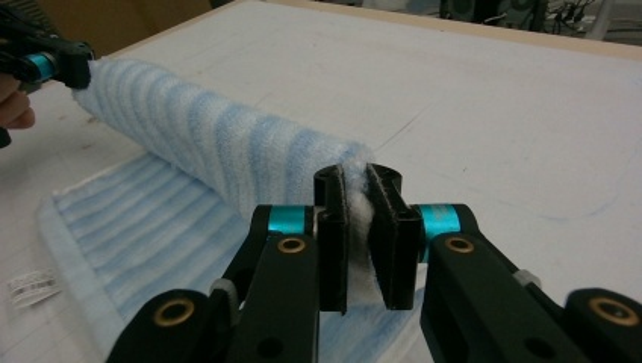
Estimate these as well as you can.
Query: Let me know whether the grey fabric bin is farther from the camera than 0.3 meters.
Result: I can't answer that: there isn't a grey fabric bin in the photo.
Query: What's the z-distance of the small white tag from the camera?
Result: That's 0.205 meters.
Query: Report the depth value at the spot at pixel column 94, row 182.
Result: It's 0.274 meters away.
